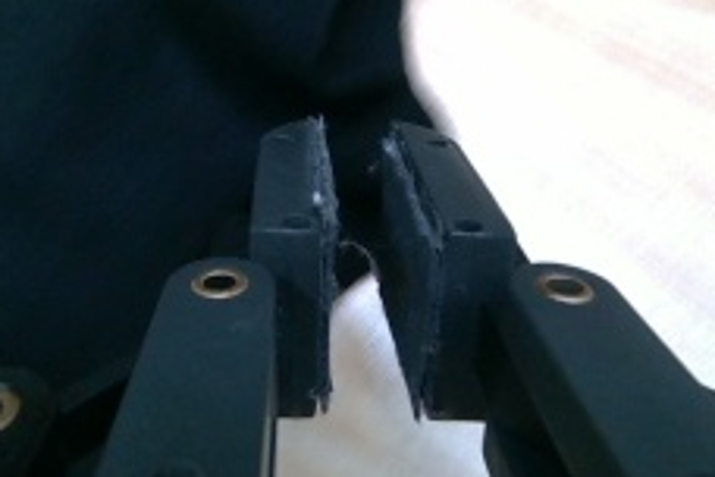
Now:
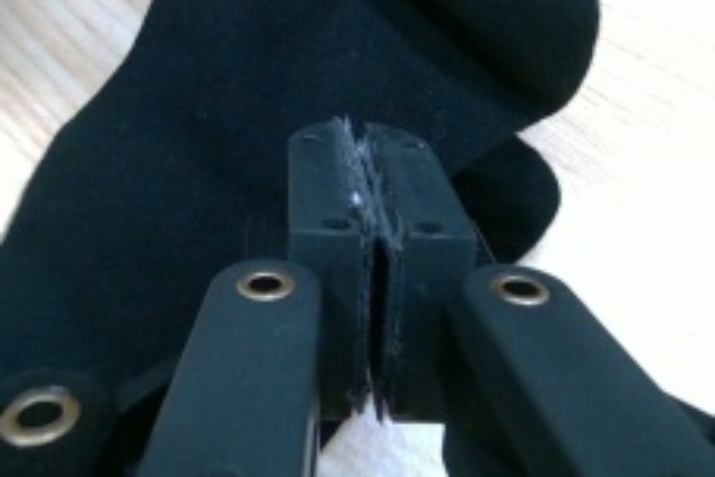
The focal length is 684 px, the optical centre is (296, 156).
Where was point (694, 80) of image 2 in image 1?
[531, 1]
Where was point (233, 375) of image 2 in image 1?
on the gripper
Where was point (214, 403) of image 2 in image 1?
on the gripper
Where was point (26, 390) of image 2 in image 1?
on the gripper
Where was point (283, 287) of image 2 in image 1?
on the gripper
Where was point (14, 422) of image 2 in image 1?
on the gripper
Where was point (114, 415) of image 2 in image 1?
on the gripper
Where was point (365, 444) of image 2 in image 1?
out of view
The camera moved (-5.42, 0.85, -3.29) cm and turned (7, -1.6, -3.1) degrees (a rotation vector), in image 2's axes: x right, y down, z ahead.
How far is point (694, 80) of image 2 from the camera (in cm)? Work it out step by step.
Match in image 1: (531, 1)
Lens distortion: small
Corrected for the turn = (531, 1) rotated by (-7, 1.6, 3.1) degrees = (554, 99)
Parallax in x = 554 − 694 = -140 px
Pixels from centre = 554 − 296 = 258 px
Depth = (focal length × move right − pixels from centre × move ahead) ÷ parallax = (684 × (-5.42) − 258 × (-3.29)) ÷ (-140) = (-3707.28 − (-848.82)) ÷ (-140) = -2858.46 ÷ (-140) = 20.4 cm
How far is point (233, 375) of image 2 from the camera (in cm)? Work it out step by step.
Match in image 1: it moves with the camera, so can't triangulate
Depth ≈ 5.9 cm
